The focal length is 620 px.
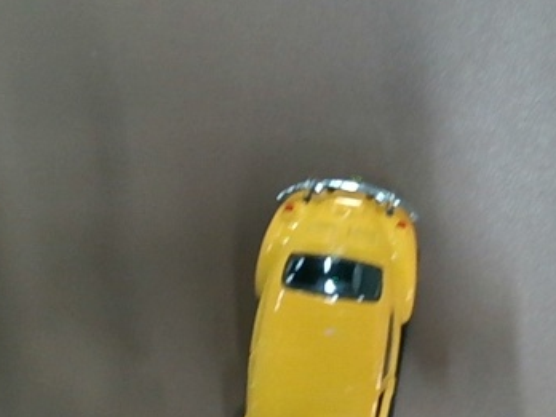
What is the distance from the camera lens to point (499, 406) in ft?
0.595

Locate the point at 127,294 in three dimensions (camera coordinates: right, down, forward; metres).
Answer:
(-0.047, 0.027, 0.201)

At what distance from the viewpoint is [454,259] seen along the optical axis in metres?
0.178

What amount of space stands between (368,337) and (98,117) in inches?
4.21

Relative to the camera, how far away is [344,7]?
176 millimetres

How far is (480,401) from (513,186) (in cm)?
6.6

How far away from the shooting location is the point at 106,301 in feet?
0.665

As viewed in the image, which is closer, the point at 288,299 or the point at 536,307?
the point at 288,299

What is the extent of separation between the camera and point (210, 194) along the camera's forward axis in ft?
0.627

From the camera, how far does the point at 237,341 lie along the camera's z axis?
0.645 ft

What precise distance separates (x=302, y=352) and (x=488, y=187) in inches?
2.81

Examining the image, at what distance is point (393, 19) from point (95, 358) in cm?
14.1

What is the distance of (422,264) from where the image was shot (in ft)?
0.592

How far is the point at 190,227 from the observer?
0.636ft

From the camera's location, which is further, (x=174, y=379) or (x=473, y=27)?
(x=174, y=379)

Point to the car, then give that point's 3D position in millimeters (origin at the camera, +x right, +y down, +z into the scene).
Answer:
(326,363), at (12, 38, 153)

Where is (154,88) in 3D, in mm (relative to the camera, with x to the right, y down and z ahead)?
(-37, -36, 191)

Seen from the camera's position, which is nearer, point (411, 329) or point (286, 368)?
point (286, 368)
